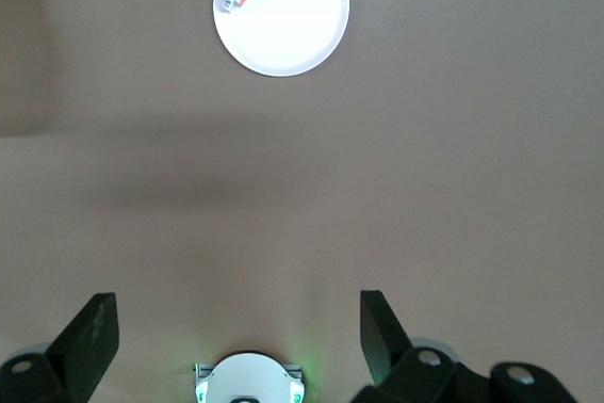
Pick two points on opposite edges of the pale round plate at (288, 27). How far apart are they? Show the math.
Actual size: about 18.4 cm
Edge pixels: (213, 5), (348, 5)
Size in the image = 348 - 213 = 135 px
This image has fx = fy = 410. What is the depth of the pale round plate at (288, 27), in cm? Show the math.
Distance = focal length * actual size / size in the image = 410 * 18.4 / 135 = 55.9 cm
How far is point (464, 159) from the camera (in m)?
0.61
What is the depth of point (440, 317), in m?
0.68
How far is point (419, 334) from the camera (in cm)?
68.5
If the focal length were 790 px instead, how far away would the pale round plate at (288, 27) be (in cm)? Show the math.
Distance = focal length * actual size / size in the image = 790 * 18.4 / 135 = 107.7 cm
